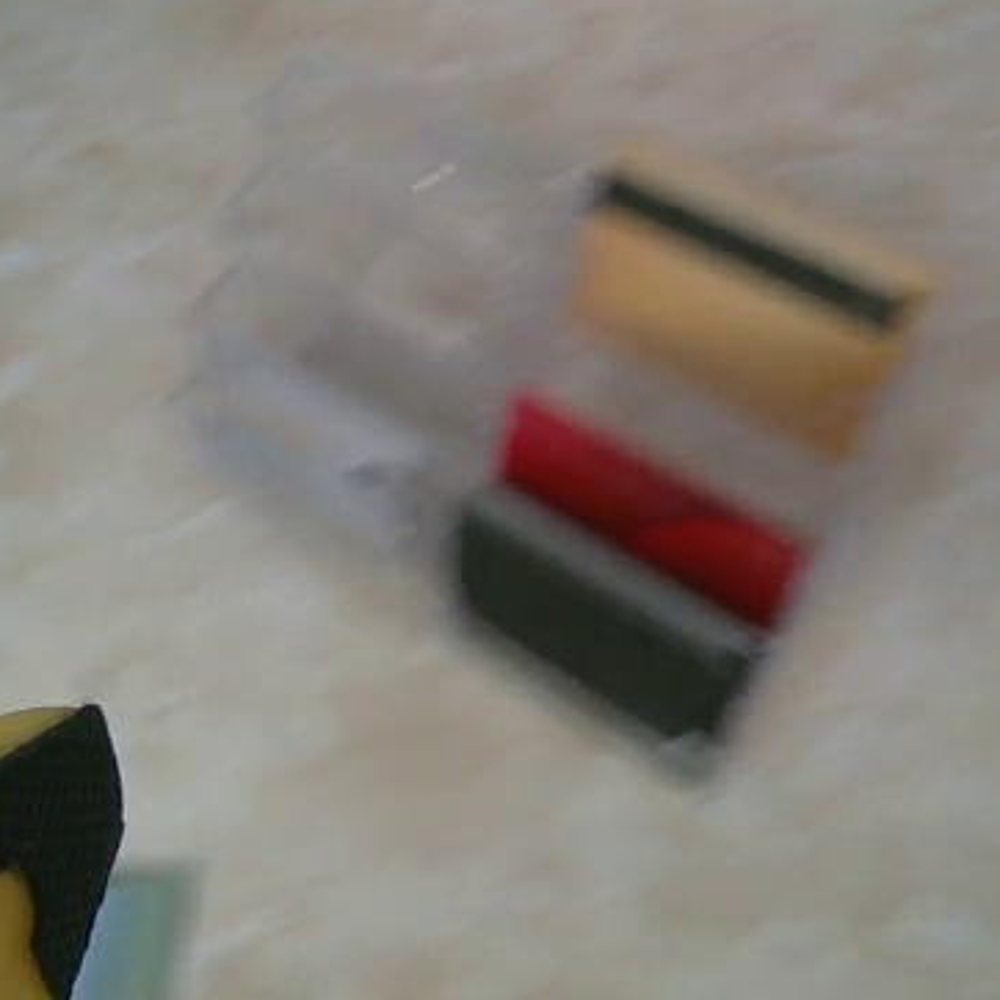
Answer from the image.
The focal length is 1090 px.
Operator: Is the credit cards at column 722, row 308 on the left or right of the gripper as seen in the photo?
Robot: Confirmed: right.
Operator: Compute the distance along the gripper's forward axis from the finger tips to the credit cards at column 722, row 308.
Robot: Approx. 179 millimetres.
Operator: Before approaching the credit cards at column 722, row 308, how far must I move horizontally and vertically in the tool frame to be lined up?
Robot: It's 21 millimetres right and 35 millimetres down.
